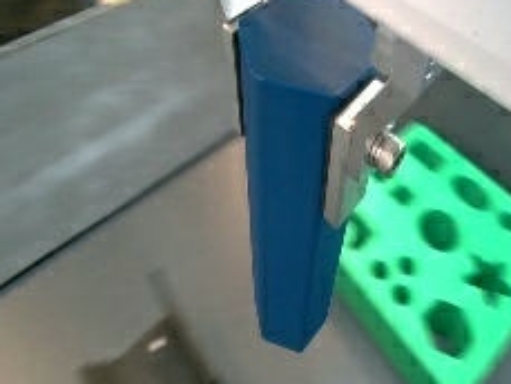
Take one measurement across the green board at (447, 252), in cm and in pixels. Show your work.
True size ≈ 23.2 cm
Edge pixels: (378, 342), (499, 187)
Size in pixels = √((499 - 378)² + (342 - 187)²) = 197 px
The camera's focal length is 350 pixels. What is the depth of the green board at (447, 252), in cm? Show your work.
Depth = focal length × true size / size in pixels = 350 × 23.2 / 197 = 41.2 cm
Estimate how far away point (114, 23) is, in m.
0.510
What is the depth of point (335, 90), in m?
0.107
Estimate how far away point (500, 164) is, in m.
0.471
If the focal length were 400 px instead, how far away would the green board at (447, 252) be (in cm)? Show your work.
Depth = focal length × true size / size in pixels = 400 × 23.2 / 197 = 47.1 cm
